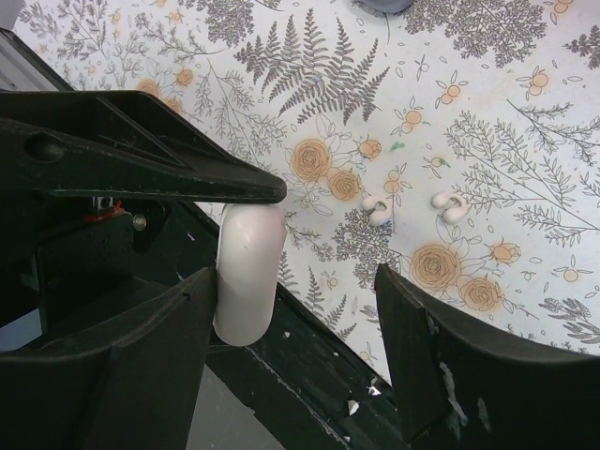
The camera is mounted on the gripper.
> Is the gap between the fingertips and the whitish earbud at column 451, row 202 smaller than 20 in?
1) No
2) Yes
2
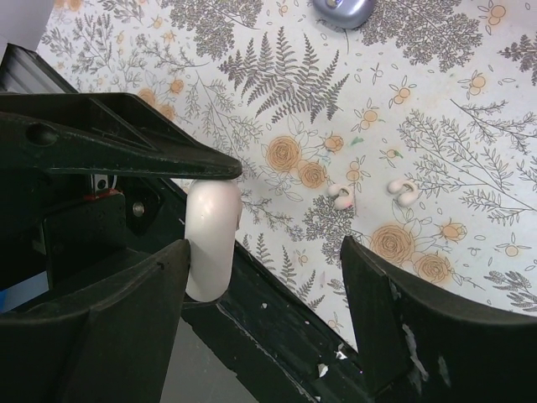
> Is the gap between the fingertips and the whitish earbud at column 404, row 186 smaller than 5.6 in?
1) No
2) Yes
1
